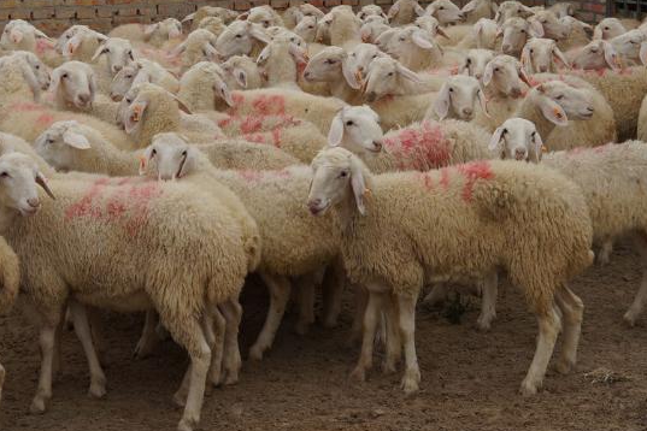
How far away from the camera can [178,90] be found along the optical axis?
47.9ft

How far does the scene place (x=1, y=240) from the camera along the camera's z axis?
32.9 feet

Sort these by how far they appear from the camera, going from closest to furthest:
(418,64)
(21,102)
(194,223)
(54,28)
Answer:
(194,223) < (21,102) < (418,64) < (54,28)

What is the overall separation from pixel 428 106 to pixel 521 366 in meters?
3.66

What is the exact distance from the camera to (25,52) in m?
15.5

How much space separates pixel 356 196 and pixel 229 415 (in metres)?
1.41

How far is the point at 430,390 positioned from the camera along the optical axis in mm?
10739

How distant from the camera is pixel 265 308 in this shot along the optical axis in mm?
12779

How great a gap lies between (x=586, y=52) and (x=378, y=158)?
15.1 ft

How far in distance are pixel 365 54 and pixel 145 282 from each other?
560 cm

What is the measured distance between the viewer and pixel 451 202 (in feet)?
35.0

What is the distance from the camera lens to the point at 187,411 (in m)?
10.0

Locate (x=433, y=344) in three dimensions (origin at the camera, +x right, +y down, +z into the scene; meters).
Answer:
(0.68, 0.81, 11.80)

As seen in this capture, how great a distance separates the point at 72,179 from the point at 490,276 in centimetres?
275

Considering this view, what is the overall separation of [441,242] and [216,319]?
134cm

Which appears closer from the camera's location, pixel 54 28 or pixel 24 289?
pixel 24 289

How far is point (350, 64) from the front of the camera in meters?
15.2

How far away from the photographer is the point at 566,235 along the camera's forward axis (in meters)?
10.5

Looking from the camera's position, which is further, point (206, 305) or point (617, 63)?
point (617, 63)

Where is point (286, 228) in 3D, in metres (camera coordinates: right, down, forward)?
(-0.22, 0.07, 11.04)

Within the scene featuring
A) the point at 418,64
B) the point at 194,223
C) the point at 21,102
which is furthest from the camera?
the point at 418,64

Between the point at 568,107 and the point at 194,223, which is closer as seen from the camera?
the point at 194,223

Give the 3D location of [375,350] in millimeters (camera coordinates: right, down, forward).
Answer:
(322, 841, 11728)
